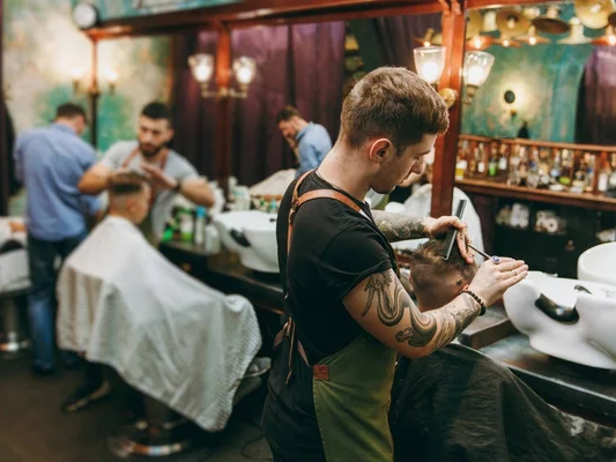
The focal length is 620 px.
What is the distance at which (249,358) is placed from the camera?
8.77 ft

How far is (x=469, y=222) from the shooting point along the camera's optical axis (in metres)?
2.42

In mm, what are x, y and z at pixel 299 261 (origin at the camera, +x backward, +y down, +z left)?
(-1279, 63, 17)

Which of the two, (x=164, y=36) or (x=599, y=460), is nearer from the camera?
(x=599, y=460)

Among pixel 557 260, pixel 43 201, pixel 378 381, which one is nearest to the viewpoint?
pixel 378 381

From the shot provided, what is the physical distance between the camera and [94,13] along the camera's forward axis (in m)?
4.40

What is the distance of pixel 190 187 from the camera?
374cm

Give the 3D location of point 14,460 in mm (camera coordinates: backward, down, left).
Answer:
(-2770, 1033, 1322)

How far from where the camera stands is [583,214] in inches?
87.5

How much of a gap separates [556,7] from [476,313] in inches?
53.0

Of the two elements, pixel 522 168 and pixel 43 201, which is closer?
pixel 522 168

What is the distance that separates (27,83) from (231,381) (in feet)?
9.78

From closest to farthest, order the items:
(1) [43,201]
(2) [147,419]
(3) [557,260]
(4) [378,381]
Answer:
(4) [378,381]
(3) [557,260]
(2) [147,419]
(1) [43,201]

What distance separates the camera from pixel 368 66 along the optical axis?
2.78 m

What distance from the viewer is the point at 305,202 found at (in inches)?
51.6

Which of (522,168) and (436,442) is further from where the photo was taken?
(522,168)

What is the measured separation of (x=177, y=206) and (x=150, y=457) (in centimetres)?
160

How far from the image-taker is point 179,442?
2.90 metres

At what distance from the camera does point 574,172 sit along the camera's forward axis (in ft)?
7.36

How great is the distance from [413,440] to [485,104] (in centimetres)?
138

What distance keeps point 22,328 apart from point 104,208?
101 cm

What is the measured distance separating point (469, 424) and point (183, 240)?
104 inches

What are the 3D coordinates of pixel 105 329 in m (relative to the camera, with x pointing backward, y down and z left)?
(-2.62, 0.42, 0.86)
